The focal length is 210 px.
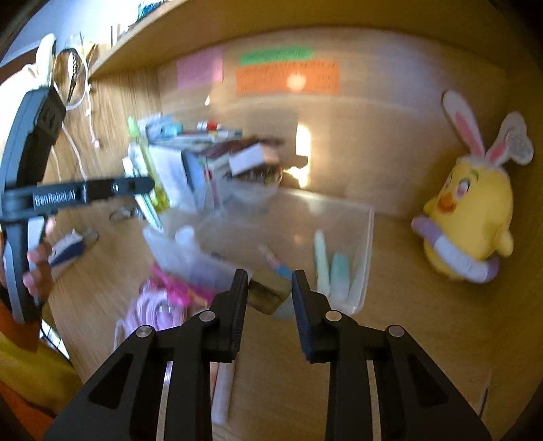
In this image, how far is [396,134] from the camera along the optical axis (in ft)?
0.910

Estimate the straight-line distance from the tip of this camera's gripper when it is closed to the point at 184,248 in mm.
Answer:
117

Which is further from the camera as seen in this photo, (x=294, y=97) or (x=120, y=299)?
(x=294, y=97)

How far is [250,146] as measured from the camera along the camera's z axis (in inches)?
13.87

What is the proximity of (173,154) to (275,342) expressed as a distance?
0.323 meters

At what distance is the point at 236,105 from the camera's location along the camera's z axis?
0.382 meters

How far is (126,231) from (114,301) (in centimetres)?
18.4

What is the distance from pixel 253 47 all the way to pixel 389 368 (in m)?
0.457

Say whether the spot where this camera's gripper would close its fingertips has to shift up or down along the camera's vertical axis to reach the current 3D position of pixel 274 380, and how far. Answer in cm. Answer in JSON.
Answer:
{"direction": "down", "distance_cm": 11.1}

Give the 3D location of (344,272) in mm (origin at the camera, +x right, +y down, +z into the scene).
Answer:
(96, 59, 245)

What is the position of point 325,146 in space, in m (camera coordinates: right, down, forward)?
(0.105, -0.143, 0.354)

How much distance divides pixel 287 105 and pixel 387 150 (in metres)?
0.194

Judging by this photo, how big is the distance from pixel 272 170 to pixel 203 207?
14.8 centimetres

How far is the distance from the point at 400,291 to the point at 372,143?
0.241m

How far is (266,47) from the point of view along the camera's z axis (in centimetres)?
28.1

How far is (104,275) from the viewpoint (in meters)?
0.269

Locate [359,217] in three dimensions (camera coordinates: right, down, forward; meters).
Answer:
(0.124, -0.010, 0.264)

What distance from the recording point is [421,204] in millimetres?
314

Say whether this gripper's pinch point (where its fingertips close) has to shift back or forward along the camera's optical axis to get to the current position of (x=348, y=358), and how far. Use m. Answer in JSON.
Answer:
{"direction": "back", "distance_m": 0.078}

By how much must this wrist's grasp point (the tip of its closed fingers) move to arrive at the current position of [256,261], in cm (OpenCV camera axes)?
(-1.6, 1.3, 15.5)

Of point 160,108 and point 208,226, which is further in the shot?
point 160,108

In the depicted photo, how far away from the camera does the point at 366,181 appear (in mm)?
351

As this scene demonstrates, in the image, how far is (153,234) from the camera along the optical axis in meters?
0.229

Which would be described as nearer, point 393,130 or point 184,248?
point 184,248

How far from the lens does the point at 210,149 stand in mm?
343

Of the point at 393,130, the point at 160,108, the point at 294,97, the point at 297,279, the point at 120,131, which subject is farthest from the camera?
the point at 160,108

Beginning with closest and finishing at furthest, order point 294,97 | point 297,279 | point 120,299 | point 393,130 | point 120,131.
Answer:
point 297,279 < point 120,299 < point 393,130 < point 294,97 < point 120,131
